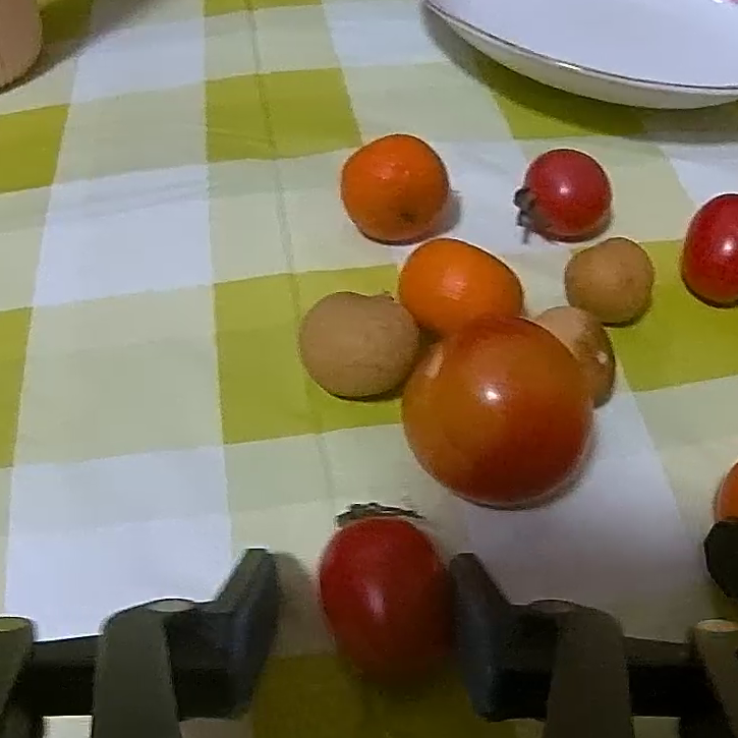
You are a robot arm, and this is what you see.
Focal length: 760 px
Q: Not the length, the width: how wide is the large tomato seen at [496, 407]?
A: 42 mm
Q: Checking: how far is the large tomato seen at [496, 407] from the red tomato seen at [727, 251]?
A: 107 mm
